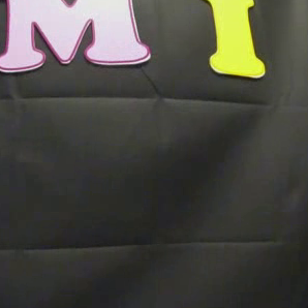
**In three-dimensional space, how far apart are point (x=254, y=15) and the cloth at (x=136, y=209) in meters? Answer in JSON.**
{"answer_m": 0.686}

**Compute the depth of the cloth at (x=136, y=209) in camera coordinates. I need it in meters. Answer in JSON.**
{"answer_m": 0.755}

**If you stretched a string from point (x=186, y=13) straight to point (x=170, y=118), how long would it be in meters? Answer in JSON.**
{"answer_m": 0.326}

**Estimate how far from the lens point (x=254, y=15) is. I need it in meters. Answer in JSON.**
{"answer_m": 0.856}

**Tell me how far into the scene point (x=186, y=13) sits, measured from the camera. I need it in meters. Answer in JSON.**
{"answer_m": 0.809}

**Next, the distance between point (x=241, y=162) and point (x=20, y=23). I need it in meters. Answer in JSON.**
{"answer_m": 0.656}

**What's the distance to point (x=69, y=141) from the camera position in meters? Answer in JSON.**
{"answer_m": 0.727}

